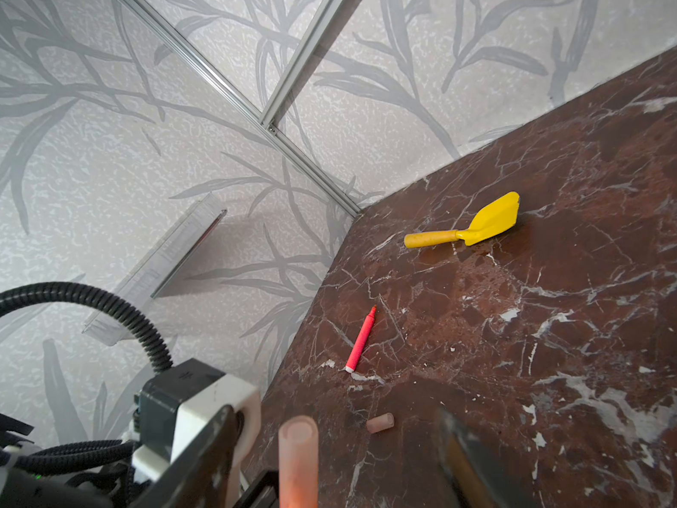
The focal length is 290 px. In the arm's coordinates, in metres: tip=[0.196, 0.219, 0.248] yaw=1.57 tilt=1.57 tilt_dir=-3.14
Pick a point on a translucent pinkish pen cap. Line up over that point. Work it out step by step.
Translucent pinkish pen cap: pixel (299, 430)
Going straight down, the gripper lands: below the picture
Gap right in the picture ≈ -0.023 m
Gap up in the picture ≈ 0.011 m
Picture right, in the arm's axes = (cos(yaw), sin(yaw)) = (cos(1.57), sin(1.57)) = (0.001, 1.000)
Picture up, in the arm's axes = (-sin(yaw), cos(yaw)) = (-1.000, 0.001)
Move = gap right × picture right + gap up × picture up = -0.023 × (0.001, 1.000) + 0.011 × (-1.000, 0.001) = (-0.011, -0.023) m
New position = tip + move = (0.196, 0.219) + (-0.011, -0.023) = (0.185, 0.196) m
Length of the move = √((-0.011)² + (-0.023)²) = 0.025 m
Already lined up (within 0.02 m)? 0.025 ≥ 0.02, so no
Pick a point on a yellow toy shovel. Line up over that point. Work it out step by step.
Yellow toy shovel: pixel (496, 217)
Going straight down, the gripper lands: below the picture
Gap right in the picture ≈ 0.122 m
Gap up in the picture ≈ 0.339 m
Picture right, in the arm's axes = (cos(yaw), sin(yaw)) = (cos(1.57), sin(1.57)) = (0.001, 1.000)
Picture up, in the arm's axes = (-sin(yaw), cos(yaw)) = (-1.000, 0.001)
Move = gap right × picture right + gap up × picture up = 0.122 × (0.001, 1.000) + 0.339 × (-1.000, 0.001) = (-0.339, 0.122) m
New position = tip + move = (0.196, 0.219) + (-0.339, 0.122) = (-0.143, 0.341) m
Length of the move = √((-0.339)² + 0.122²) = 0.360 m
Already lined up (within 0.02 m)? 0.360 ≥ 0.02, so no
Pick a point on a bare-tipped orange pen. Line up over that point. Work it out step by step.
Bare-tipped orange pen: pixel (370, 317)
Going straight down, the gripper lands: below the picture
Gap right in the picture ≈ -0.133 m
Gap up in the picture ≈ 0.361 m
Picture right, in the arm's axes = (cos(yaw), sin(yaw)) = (cos(1.57), sin(1.57)) = (0.001, 1.000)
Picture up, in the arm's axes = (-sin(yaw), cos(yaw)) = (-1.000, 0.001)
Move = gap right × picture right + gap up × picture up = -0.133 × (0.001, 1.000) + 0.361 × (-1.000, 0.001) = (-0.361, -0.133) m
New position = tip + move = (0.196, 0.219) + (-0.361, -0.133) = (-0.165, 0.086) m
Length of the move = √((-0.361)² + (-0.133)²) = 0.385 m
Already lined up (within 0.02 m)? 0.385 ≥ 0.02, so no
